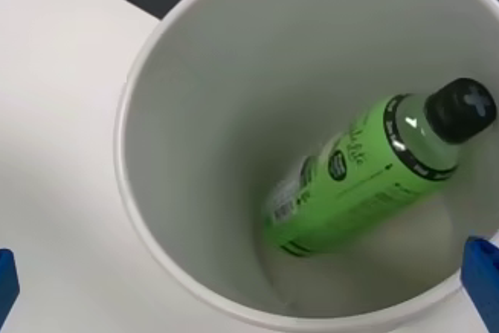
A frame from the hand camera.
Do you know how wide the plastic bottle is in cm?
~5.8 centimeters
